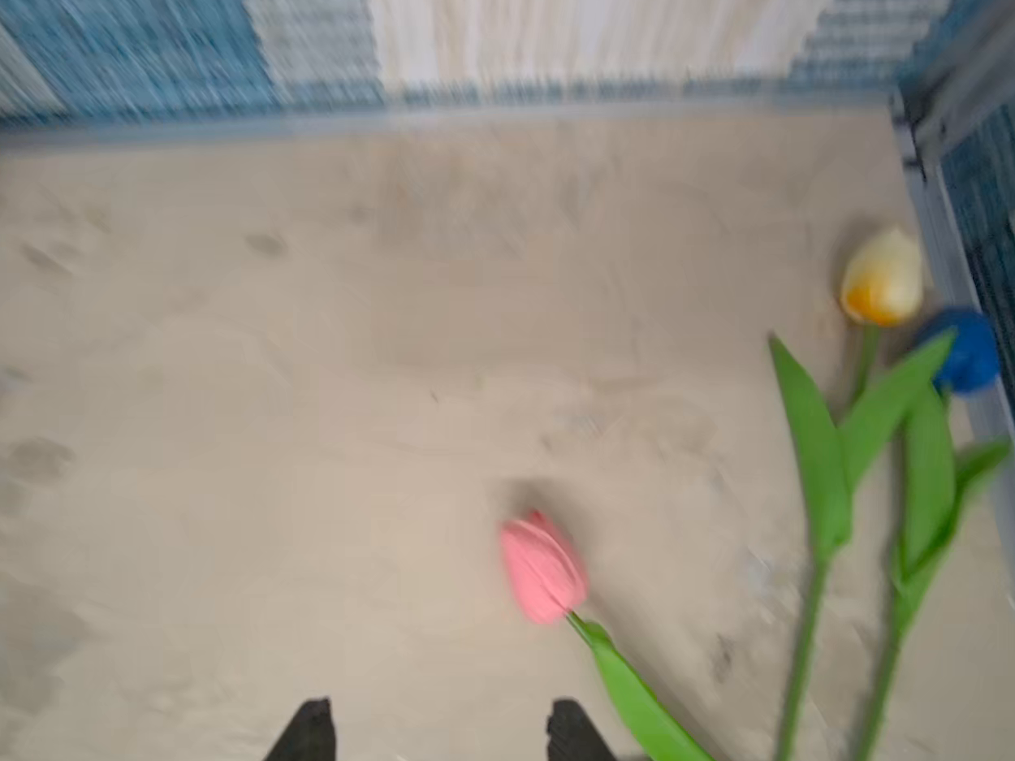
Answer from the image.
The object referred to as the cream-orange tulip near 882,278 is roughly 0.047 meters long.
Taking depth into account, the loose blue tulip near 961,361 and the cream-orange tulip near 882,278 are 0.050 meters apart.
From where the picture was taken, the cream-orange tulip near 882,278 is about 0.273 meters away.
